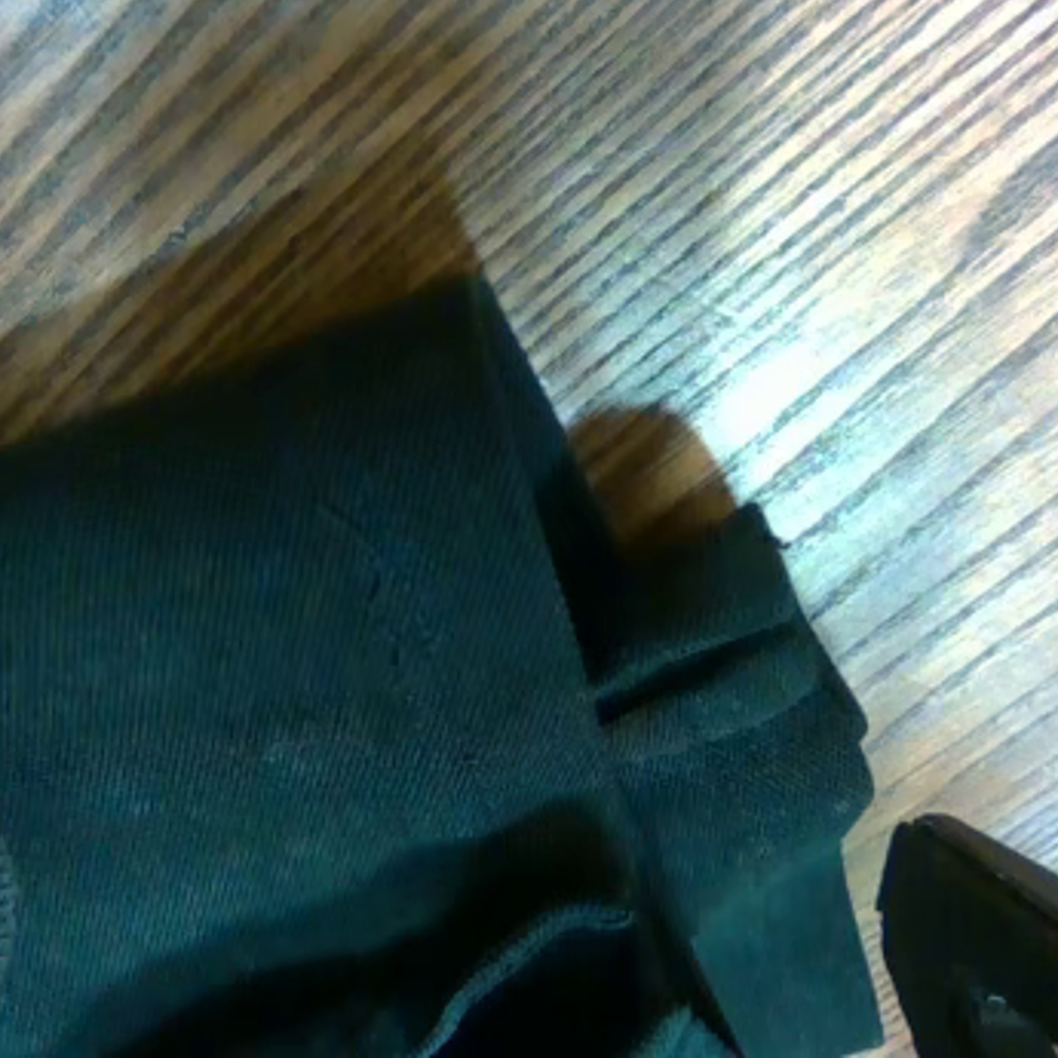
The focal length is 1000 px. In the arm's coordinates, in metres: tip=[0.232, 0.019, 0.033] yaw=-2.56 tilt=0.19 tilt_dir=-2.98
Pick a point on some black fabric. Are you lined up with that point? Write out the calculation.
Black fabric: at (409, 768)
Where the gripper would land: (411, 713)
Error right in the picture ≈ 0.000 m
Error up in the picture ≈ -0.007 m
Picture right, in the arm's axes = (cos(yaw), sin(yaw)) = (cos(-2.56), sin(-2.56)) = (-0.836, -0.549)
Picture up, in the arm's axes = (-sin(yaw), cos(yaw)) = (0.549, -0.836)
Move = error right * picture right + error up * picture up = 0.000 * (-0.836, -0.549) + (-0.007) * (0.549, -0.836) = (-0.004, 0.006) m
Target = tip + move = (0.232, 0.019) + (-0.004, 0.006) = (0.228, 0.025) m
Length of the move = sqrt((-0.004)^2 + 0.006^2) = 0.007 m
Lined up (within 0.02 m)? 0.007 < 0.02, so yes
